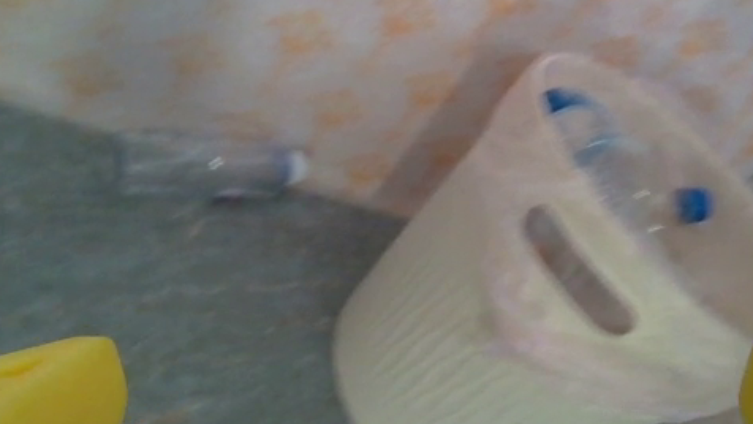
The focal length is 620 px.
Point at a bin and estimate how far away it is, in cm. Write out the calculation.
Location: (483, 382)
Edges: (434, 195), (661, 422)
Size in the image = √((661 - 434)² + (422 - 195)²) = 321 px
Physical size ≈ 21.4 cm
Depth = focal length × physical size / size in the image = 620 × 21.4 / 321 = 41.3 cm
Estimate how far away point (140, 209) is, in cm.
52.3
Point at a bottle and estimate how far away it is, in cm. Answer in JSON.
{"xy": [665, 200], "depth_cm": 56.2}
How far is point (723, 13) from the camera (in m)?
0.619
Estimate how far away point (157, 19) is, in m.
0.515
